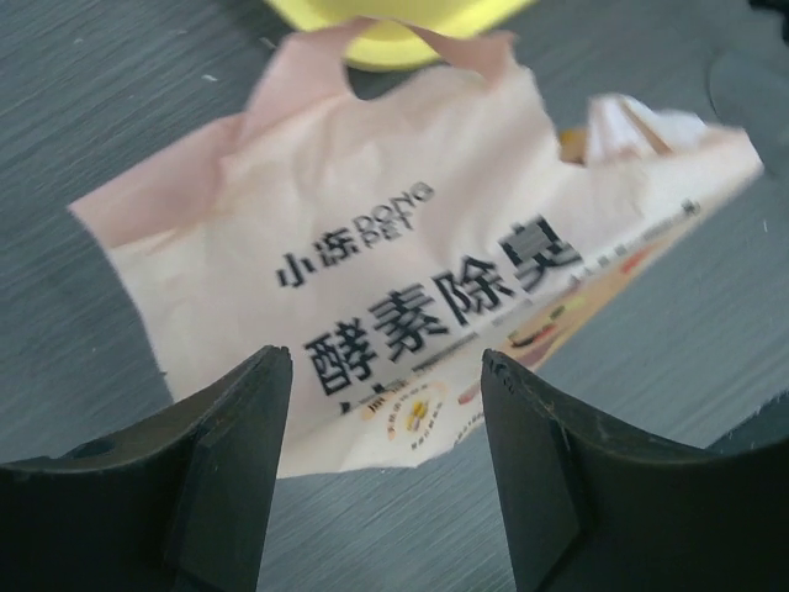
[INFO] measured depth of the bag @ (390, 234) (centimetres): 18.2
